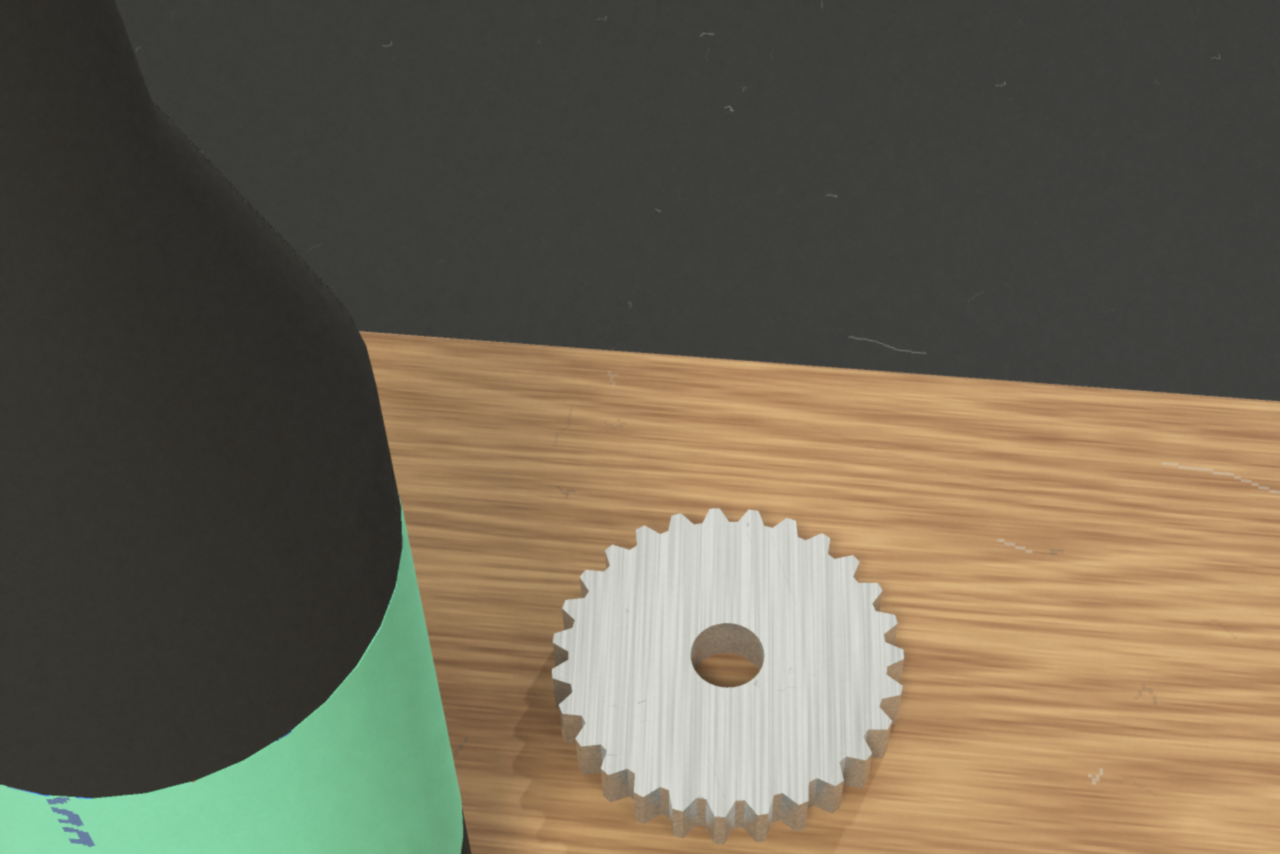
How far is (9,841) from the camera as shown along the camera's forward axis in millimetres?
230

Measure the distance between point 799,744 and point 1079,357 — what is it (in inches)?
34.17

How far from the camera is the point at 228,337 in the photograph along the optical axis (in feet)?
0.618

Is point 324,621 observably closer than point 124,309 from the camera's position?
No

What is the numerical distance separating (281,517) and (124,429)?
21 mm

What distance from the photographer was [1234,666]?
0.350m

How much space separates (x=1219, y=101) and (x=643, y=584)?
1021mm

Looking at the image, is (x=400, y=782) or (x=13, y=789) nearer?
(x=13, y=789)

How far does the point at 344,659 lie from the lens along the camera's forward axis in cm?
21.9

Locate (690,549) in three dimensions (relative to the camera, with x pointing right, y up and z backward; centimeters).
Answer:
(0.9, -2.1, -35.4)

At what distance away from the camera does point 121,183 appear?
17.3 centimetres

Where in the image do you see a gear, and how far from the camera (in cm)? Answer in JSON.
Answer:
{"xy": [704, 727], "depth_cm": 33.4}

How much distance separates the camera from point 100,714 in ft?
0.656

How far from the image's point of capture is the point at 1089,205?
1233mm

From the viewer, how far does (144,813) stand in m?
0.217

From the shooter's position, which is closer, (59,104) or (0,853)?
(59,104)

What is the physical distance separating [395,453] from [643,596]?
0.195 feet

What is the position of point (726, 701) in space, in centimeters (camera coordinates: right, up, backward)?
(1.4, -4.4, -33.7)
